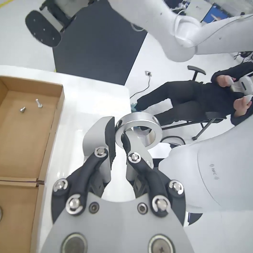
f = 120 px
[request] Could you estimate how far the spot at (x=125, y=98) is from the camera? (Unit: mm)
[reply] 559
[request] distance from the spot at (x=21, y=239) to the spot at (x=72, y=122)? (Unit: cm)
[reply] 35.0
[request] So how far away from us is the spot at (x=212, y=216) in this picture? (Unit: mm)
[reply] 1203
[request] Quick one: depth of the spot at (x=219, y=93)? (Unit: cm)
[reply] 95.3
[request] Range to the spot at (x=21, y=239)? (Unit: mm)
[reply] 224
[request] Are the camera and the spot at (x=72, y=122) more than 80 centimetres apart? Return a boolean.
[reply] False
